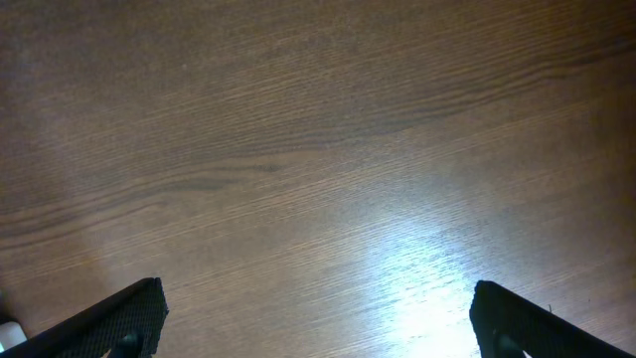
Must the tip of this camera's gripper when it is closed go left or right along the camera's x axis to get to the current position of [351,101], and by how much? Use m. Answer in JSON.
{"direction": "right", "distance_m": 0.030}

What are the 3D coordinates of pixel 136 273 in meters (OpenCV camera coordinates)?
(-0.150, 0.081, 0.270)

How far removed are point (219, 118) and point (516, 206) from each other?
27.6 centimetres

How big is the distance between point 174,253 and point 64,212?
9.1cm

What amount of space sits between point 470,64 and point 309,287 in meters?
0.238

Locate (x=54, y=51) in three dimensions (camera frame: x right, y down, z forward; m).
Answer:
(-0.194, -0.094, 0.237)

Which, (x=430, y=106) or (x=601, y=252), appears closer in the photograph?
(x=430, y=106)

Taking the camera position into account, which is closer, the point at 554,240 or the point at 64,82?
the point at 64,82

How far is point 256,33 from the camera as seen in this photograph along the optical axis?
25.0 cm

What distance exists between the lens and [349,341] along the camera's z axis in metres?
0.300

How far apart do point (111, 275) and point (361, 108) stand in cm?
25.1

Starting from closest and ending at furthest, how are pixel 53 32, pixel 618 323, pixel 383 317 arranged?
pixel 53 32
pixel 383 317
pixel 618 323

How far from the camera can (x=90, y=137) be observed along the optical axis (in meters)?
0.249

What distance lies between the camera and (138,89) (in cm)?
24.7

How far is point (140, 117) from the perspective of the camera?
251 millimetres

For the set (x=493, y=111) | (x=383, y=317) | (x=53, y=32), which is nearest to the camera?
(x=53, y=32)

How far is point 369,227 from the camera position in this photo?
11.19 inches

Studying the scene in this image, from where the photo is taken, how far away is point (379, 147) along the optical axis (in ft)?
0.899

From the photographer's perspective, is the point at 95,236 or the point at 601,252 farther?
the point at 601,252

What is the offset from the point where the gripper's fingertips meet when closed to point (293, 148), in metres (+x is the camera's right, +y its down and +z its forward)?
(-0.018, -0.059, 0.172)

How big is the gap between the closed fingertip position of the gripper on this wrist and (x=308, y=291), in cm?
20.5

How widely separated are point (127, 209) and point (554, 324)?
0.280m

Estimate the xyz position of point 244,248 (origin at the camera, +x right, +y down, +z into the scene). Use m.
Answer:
(-0.060, 0.060, 0.276)

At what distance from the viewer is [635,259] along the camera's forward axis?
32.0 cm

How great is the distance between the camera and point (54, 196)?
25.3 centimetres

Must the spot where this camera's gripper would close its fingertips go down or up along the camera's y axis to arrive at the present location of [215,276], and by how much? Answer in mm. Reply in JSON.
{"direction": "down", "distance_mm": 51}

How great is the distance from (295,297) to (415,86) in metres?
0.211
